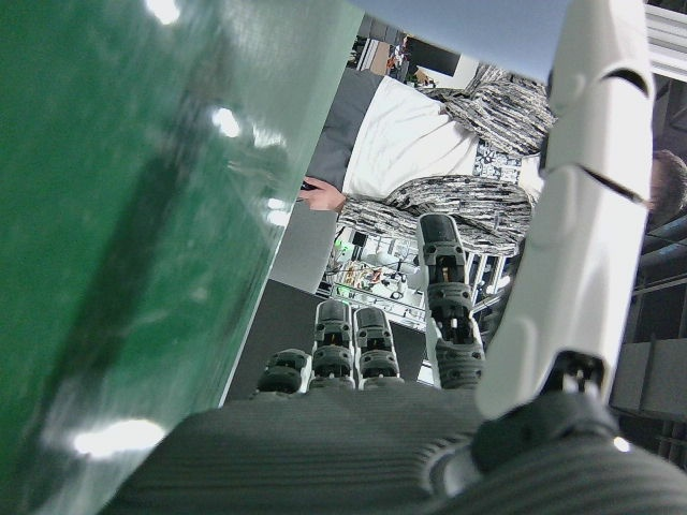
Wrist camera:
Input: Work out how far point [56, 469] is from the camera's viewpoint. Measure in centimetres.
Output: Its depth is about 10.4 centimetres.
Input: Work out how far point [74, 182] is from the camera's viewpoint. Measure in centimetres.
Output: Its depth is about 7.4 centimetres.
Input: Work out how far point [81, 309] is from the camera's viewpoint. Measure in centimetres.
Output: Its depth is about 9.0 centimetres.
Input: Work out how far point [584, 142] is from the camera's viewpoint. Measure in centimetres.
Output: Its depth is about 8.3 centimetres.
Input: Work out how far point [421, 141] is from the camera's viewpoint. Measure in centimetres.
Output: Its depth is about 130.6 centimetres.
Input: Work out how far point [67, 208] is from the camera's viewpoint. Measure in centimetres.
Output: Its depth is about 7.4 centimetres.
